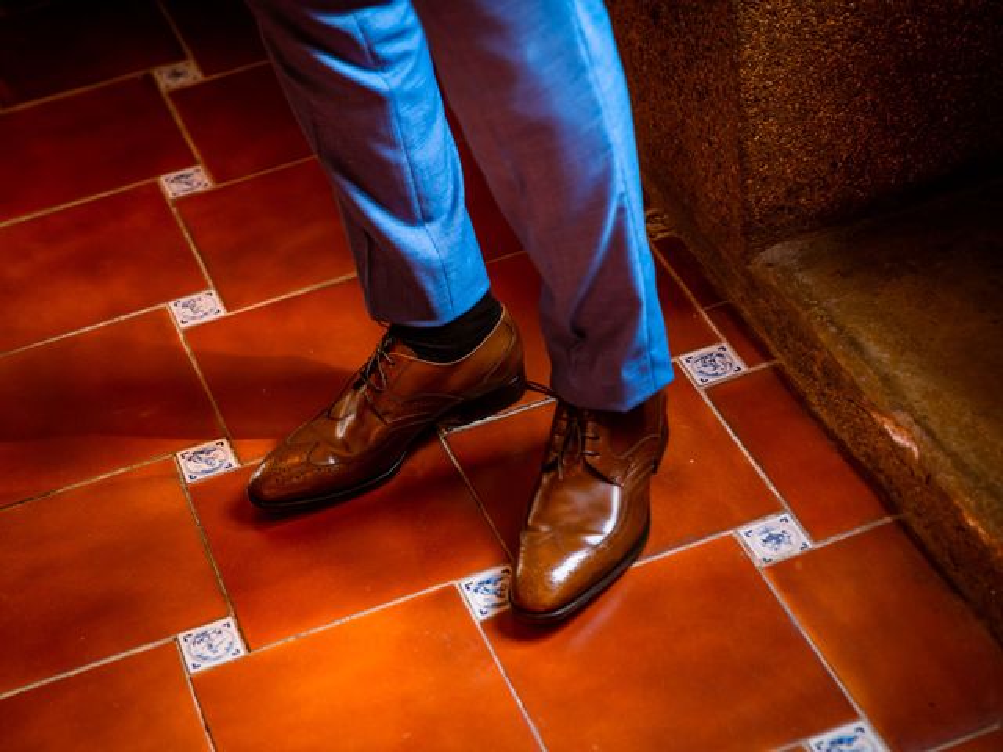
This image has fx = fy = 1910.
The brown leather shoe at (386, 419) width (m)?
The brown leather shoe at (386, 419): about 0.08 meters.
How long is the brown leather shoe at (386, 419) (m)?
around 0.27 meters
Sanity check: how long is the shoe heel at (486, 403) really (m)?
Best guess, 0.08 meters.
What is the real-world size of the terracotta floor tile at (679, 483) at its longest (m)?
Estimated 0.27 meters.
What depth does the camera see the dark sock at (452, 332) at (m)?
Maybe 1.63 meters.
